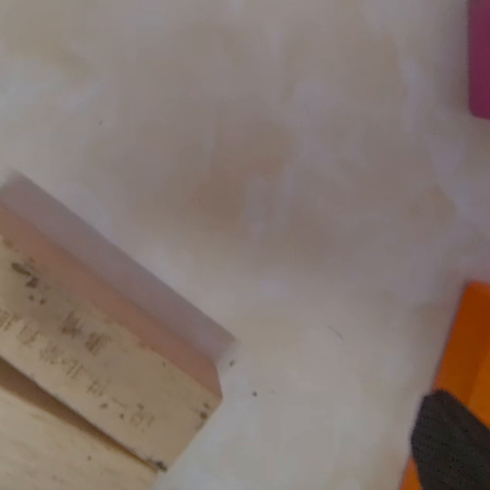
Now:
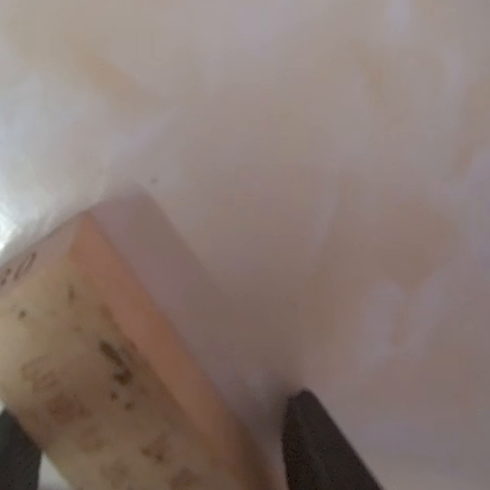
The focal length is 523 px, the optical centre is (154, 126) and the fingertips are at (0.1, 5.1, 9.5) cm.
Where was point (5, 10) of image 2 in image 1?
out of view
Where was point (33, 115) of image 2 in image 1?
[18, 87]
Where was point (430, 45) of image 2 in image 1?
[257, 21]
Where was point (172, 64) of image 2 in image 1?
[104, 46]
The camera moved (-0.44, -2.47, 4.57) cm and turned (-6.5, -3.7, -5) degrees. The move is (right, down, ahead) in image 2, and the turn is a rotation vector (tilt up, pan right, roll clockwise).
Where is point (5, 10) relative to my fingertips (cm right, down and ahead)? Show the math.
Same point in image 1: out of view, so can't triangulate
Depth ≈ 7.9 cm
Right of the camera ≈ -2.2 cm
Down from the camera ≈ -1.6 cm
From the fingertips = (right, down, depth) - fingertips = (-2.2, -1.6, 7.9) - (0.1, 5.1, 9.5) = (-2.3, -6.7, -1.6) cm
Would the fingertips close on that exact spot? no
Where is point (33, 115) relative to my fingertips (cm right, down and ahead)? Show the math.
Same point in image 1: (18, 87)
Lens distortion: small
With the camera's turn undone = (18, 87) rotated by (6.5, 3.7, 5) degrees = (58, 17)
Shift in y = 17 - 115 = -98 px
Pixels from centre = 17 - 126 = -109 px
Depth = (focal length × move down - pixels from centre × move ahead) / shift = (523 × (-2.47) - (-109) × 4.57) / (-98) = (-1291.81 - (-498.13)) / (-98) = -793.68 / (-98) = 8.1 cm
Right of the camera = (x - centre x) × depth / focal length = (33 - 154) × 8.1 / 523 = -1.9 cm
Down from the camera = (y - centre y) × depth / focal length = (115 - 126) × 8.1 / 523 = -0.2 cm
From the fingertips = (right, down, depth) - fingertips = (-1.9, -0.2, 8.1) - (0.1, 5.1, 9.5) = (-2.0, -5.3, -1.4) cm
Would the fingertips close on that exact spot? no
